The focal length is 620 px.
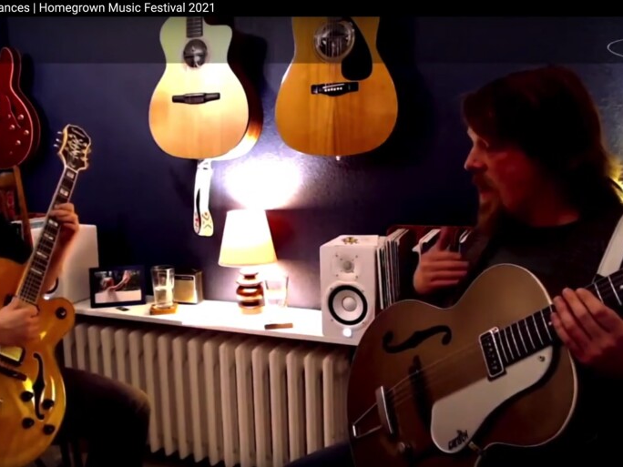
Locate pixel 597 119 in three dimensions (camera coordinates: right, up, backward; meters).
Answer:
(0.53, 0.21, -1.18)

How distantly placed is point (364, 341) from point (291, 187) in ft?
2.70

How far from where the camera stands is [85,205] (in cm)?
247

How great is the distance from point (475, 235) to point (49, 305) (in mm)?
1118

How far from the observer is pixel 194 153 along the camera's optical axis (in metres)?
2.03

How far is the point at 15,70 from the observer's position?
7.84 ft

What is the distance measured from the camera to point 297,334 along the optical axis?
1.90m

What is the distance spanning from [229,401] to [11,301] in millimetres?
841

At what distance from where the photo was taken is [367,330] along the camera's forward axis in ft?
4.71

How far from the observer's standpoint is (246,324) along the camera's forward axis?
1999 millimetres

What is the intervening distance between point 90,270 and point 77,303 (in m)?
0.15

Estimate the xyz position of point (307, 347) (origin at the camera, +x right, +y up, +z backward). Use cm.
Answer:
(-1, -37, -205)

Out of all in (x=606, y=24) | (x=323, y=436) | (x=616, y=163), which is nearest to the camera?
(x=616, y=163)

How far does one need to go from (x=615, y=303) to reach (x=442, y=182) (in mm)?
904

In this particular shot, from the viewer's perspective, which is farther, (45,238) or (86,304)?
(86,304)

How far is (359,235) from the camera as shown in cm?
202

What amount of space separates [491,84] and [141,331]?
1.56 m

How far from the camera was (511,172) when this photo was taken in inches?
48.1

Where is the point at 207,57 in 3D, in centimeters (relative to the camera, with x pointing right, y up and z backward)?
(-34, 57, -201)

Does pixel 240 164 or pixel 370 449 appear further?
pixel 240 164

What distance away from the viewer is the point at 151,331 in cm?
226

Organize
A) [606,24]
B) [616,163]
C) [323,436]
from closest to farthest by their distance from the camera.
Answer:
1. [616,163]
2. [606,24]
3. [323,436]

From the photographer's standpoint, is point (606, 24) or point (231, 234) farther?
point (231, 234)
